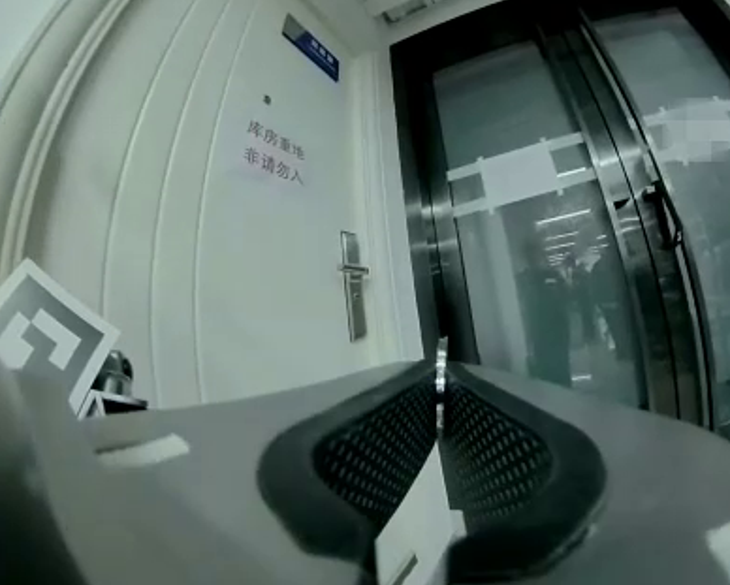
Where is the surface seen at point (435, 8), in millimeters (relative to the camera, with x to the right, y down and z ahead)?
(287, -1608, 1090)

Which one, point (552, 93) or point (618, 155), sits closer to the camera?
point (618, 155)

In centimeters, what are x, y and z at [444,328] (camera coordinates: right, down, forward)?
(33.1, 16.0, 119.5)

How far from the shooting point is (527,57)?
3.018 ft

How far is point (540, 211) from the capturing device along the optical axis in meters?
0.946

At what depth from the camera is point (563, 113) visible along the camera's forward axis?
849 millimetres

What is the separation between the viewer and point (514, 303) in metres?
1.030

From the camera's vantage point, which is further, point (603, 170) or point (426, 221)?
point (426, 221)

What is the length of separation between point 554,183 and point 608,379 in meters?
0.820

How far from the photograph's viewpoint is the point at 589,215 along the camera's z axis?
828mm

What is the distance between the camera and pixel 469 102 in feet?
3.663

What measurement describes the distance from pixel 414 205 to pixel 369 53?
745mm

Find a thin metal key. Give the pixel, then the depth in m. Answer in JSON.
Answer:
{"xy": [441, 362], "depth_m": 0.106}

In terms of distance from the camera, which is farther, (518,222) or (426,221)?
(426,221)

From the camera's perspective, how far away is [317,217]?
80.8 centimetres

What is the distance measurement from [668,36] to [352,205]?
1.691 metres

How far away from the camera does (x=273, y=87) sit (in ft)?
2.214

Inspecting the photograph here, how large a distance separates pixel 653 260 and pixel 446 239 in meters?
0.855
